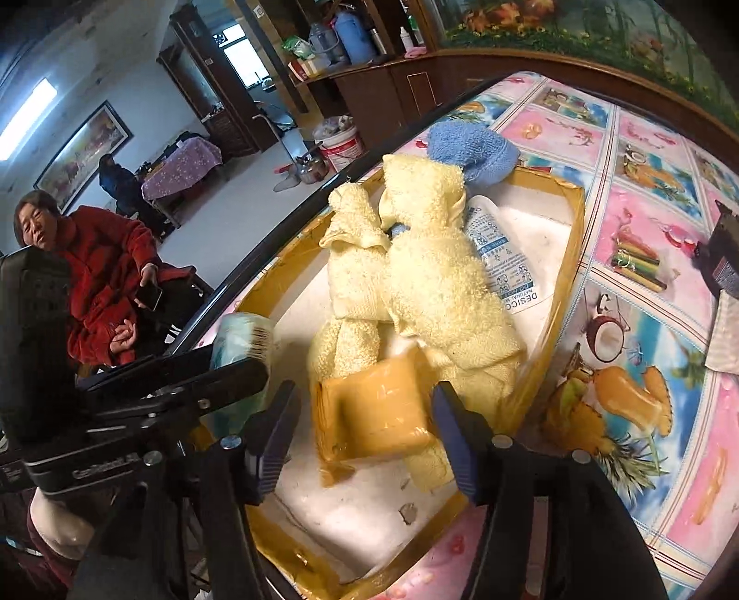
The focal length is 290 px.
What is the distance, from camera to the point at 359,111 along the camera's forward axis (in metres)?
1.372

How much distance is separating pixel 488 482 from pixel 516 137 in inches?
14.33

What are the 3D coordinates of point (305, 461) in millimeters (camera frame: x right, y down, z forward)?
(-38, 93, 159)

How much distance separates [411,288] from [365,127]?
5.699 ft

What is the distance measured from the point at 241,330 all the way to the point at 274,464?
82mm

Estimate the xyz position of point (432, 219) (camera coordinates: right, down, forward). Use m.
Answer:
(0.036, -0.051, 0.146)

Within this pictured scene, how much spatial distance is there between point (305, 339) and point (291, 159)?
8.276ft

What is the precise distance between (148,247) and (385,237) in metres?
1.022

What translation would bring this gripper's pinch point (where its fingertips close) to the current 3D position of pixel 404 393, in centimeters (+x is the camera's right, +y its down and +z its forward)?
(1.7, 0.1, -0.1)

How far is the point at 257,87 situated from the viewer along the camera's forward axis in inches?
124.03

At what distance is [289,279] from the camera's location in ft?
0.743

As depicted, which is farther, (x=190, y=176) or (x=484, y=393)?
(x=190, y=176)

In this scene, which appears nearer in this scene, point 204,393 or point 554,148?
point 204,393

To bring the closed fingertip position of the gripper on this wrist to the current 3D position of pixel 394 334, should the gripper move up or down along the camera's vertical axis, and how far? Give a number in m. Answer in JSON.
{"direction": "up", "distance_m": 0.023}

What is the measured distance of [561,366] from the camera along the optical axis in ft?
0.454

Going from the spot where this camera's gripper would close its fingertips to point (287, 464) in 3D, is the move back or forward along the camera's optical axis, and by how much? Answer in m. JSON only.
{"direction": "forward", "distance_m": 0.033}

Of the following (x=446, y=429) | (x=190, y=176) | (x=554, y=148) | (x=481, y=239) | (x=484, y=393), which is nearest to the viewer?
(x=446, y=429)

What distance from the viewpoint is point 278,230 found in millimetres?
319

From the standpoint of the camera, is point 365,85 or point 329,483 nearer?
point 329,483

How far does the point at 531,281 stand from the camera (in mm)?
160

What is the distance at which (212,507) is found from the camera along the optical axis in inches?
1.87

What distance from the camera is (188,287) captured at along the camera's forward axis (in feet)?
2.654

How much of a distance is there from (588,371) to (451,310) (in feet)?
0.329

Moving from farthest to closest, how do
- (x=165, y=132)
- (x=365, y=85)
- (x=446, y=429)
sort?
1. (x=165, y=132)
2. (x=365, y=85)
3. (x=446, y=429)

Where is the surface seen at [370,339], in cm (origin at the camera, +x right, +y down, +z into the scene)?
(0.3, 1.6, 16.6)

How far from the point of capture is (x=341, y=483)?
14.4 centimetres

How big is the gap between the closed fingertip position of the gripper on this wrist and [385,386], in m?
0.009
